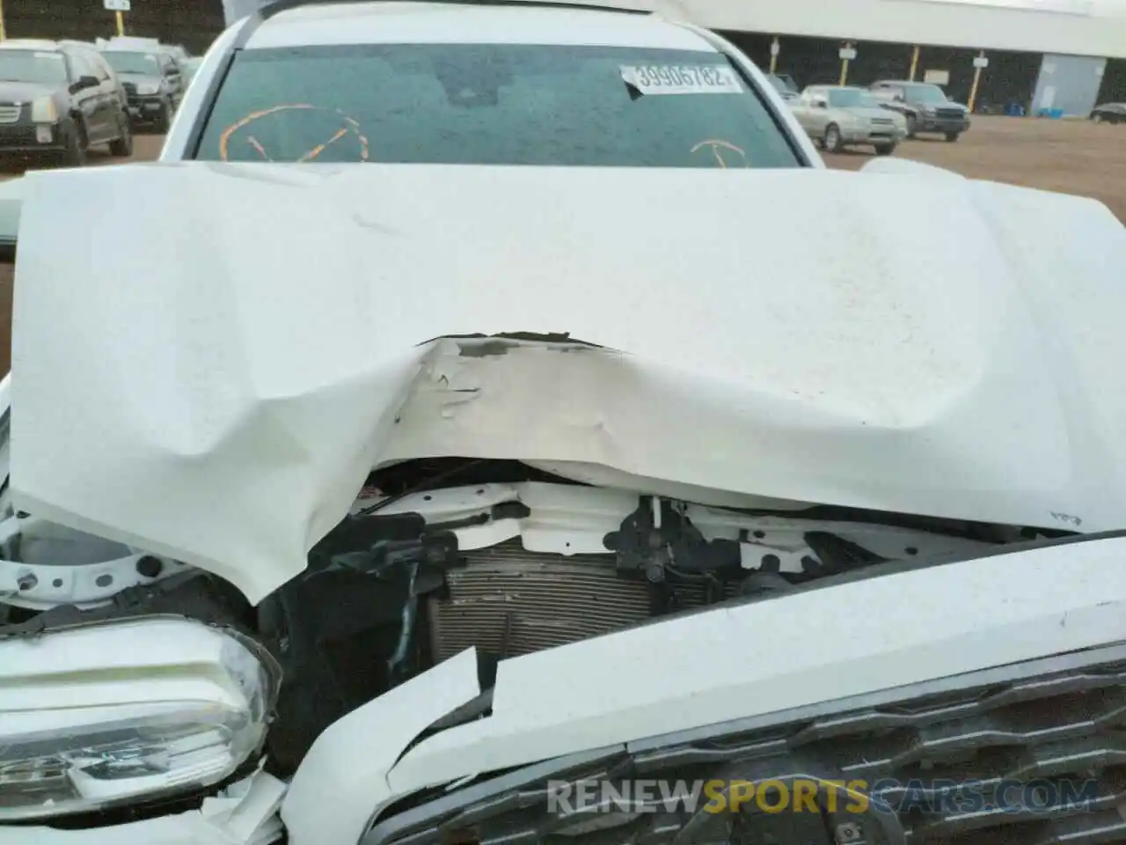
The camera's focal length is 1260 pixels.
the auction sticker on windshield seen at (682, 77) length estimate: 0.28 metres.
